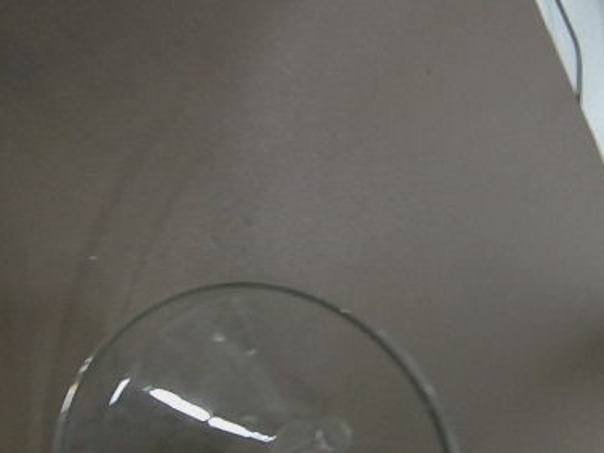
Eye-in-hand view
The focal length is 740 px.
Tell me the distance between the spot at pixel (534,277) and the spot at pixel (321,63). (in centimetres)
17.7 centimetres.

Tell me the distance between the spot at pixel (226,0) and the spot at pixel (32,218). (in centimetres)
10.8 centimetres.

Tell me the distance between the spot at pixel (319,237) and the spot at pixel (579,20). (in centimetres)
46.5 centimetres.

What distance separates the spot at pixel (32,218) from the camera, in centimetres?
21.2 centimetres.

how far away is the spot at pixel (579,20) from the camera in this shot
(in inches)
25.5 inches.

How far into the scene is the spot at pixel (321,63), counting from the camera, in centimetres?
29.7 centimetres.

